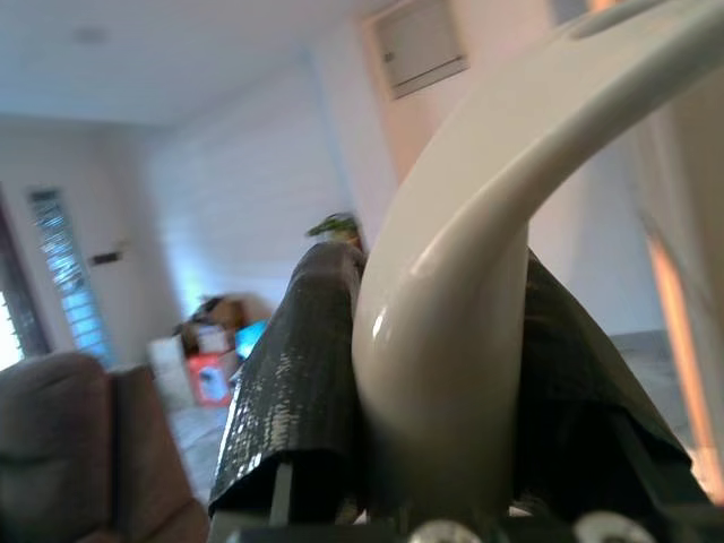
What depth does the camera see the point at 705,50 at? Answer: The distance from the camera to the point at 705,50 is 6 centimetres.
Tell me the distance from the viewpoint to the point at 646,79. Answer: The distance from the camera to the point at 646,79 is 6 centimetres.
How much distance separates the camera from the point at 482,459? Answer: The image puts the point at 482,459 at a depth of 6 centimetres.
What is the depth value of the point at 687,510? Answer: Judging by eye, the point at 687,510 is 6 centimetres from the camera.
